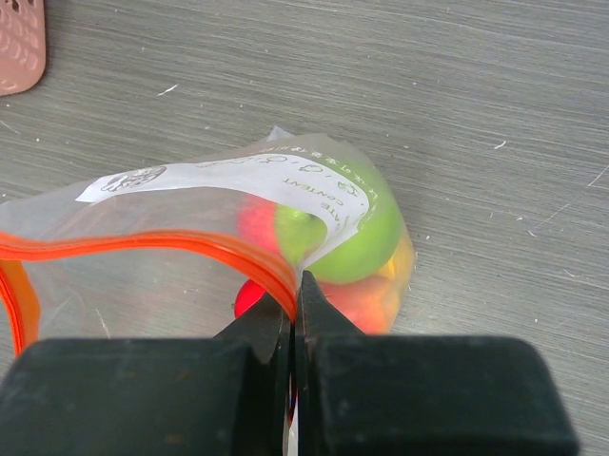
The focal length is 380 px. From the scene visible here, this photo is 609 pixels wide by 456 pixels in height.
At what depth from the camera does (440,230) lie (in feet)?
1.169

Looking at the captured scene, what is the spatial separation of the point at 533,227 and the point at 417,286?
121 mm

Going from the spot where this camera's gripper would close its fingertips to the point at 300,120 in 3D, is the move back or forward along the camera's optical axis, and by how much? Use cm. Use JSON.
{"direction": "forward", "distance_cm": 22.7}

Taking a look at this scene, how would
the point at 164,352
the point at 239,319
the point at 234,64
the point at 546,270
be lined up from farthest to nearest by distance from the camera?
the point at 234,64 > the point at 546,270 > the point at 239,319 > the point at 164,352

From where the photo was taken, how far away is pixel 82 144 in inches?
15.83

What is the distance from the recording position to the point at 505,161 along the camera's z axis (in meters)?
0.352

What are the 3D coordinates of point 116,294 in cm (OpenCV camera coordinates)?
(-19.2, 6.6, 39.1)

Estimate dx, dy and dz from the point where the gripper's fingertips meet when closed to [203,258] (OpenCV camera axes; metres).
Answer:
(-0.096, 0.009, 0.232)

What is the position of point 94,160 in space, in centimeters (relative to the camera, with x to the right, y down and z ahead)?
(-22.1, -7.8, 40.0)

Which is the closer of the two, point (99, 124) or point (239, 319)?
point (239, 319)

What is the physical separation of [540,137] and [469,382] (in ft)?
1.300

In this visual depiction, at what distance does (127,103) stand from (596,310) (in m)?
0.506

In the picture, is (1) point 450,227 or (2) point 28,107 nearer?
(1) point 450,227

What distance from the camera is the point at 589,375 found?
33.6cm

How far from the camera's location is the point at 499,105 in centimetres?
35.5

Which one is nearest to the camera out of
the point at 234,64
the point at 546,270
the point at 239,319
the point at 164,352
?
the point at 164,352

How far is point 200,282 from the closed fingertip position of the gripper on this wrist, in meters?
0.254

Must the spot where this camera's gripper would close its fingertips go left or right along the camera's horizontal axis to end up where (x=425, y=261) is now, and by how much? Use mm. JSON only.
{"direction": "right", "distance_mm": 123}

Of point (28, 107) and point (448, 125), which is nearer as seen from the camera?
point (448, 125)

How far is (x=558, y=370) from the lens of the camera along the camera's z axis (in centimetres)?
33.9

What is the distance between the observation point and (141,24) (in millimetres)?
400

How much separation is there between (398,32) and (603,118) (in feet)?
0.682

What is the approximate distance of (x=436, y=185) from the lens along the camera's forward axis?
35.9 cm

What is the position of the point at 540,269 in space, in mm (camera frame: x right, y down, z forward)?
(224, 34, 345)

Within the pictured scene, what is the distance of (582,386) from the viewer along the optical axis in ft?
1.103

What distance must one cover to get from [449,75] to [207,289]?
319 millimetres

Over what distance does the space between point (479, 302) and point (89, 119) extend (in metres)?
0.443
